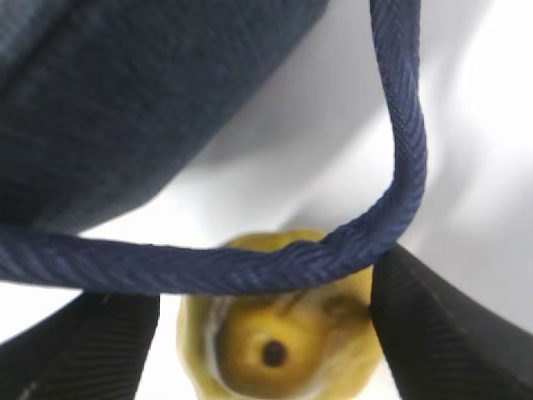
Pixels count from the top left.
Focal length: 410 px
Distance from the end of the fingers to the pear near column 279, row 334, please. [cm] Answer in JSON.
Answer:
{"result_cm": 2.2}
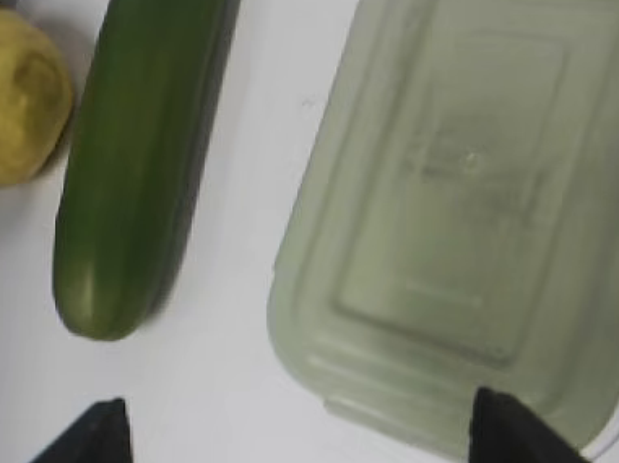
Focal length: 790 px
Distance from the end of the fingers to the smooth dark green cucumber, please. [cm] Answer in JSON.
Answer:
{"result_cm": 19.5}
